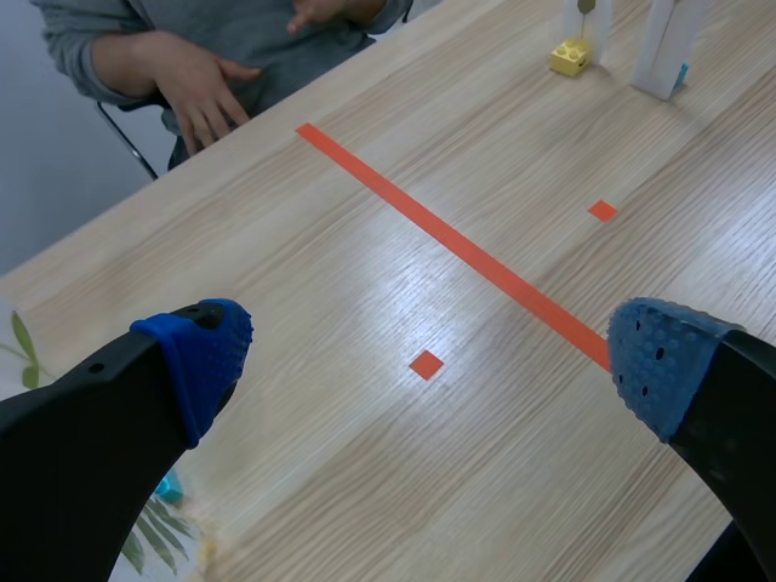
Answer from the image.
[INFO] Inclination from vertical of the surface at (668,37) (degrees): 0
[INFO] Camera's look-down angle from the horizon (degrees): 57
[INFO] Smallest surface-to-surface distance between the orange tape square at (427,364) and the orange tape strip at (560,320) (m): 0.082
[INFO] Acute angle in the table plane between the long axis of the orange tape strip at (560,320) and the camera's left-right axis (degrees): 49
